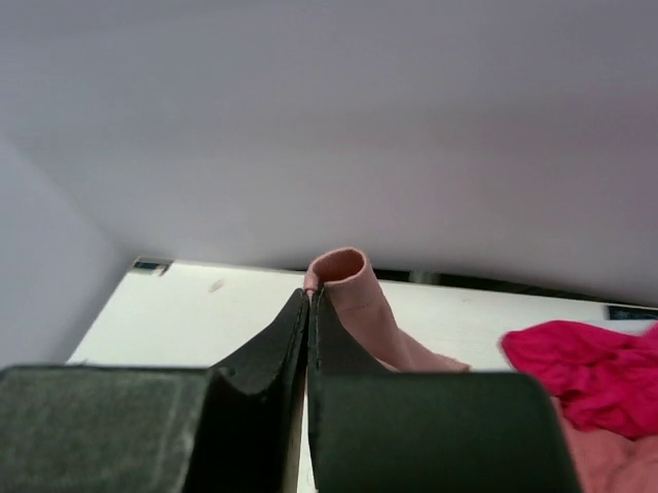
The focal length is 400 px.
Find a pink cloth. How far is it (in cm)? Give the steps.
Pixel: (599, 370)
Endpoints: (579, 323), (579, 428)
Apparent size = 428 - 323 = 105 px
Physical size ≈ 12.7 cm
Depth = focal length × physical size / apparent size = 400 × 12.7 / 105 = 48.4 cm
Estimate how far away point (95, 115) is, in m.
0.656
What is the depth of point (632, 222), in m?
0.522
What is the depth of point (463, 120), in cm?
49.3
